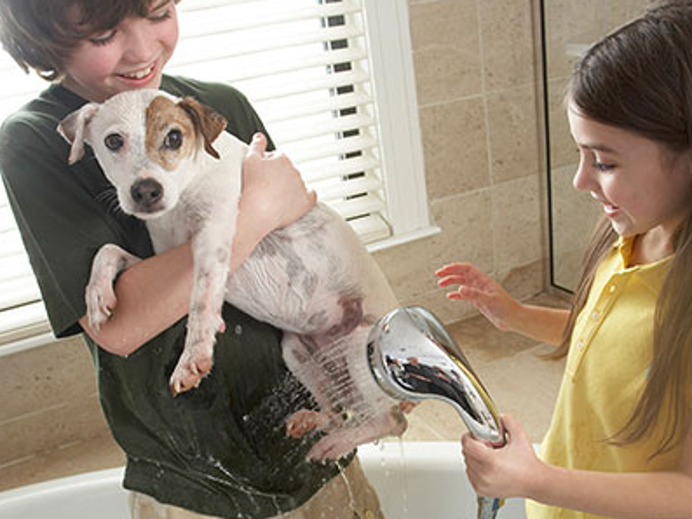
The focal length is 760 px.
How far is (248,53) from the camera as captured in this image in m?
1.35

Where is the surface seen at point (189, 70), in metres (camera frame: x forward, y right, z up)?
(1.42, -0.30, 0.36)

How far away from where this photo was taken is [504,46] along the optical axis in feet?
5.86

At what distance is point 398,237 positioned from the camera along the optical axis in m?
1.68

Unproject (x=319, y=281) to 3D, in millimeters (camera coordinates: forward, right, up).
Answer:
(778, -27, -22)

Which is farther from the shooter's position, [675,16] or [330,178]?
[330,178]

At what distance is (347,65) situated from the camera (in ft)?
4.91

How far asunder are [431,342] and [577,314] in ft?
1.04

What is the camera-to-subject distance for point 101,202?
69 cm

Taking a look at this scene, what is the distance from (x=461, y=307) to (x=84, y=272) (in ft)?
3.72

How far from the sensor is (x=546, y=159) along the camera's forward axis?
188 cm

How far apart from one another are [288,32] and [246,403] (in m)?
0.85

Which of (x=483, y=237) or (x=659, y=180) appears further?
(x=483, y=237)

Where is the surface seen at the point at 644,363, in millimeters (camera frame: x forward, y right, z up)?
(786, 309, -107)

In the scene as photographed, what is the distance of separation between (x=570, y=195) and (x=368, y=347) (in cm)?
123

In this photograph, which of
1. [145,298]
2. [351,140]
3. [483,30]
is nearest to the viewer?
[145,298]

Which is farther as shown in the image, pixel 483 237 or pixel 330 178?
pixel 483 237

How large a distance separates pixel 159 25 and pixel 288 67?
0.68m

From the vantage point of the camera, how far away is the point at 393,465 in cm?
124

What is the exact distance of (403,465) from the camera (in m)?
1.26

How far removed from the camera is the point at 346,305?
2.60 ft

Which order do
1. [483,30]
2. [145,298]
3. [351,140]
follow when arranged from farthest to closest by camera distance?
[483,30] → [351,140] → [145,298]

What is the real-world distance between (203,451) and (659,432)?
0.47 m
